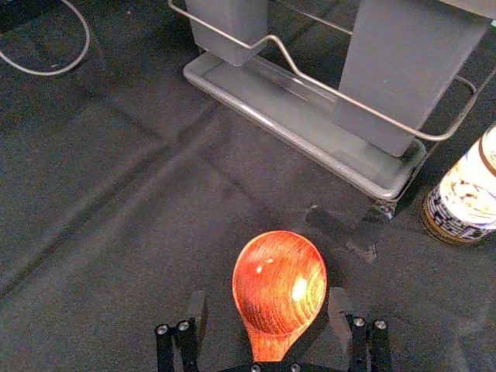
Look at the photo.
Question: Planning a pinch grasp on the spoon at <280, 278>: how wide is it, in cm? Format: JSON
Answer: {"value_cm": 6.0}

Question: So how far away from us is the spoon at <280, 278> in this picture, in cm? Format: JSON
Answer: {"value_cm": 19.9}

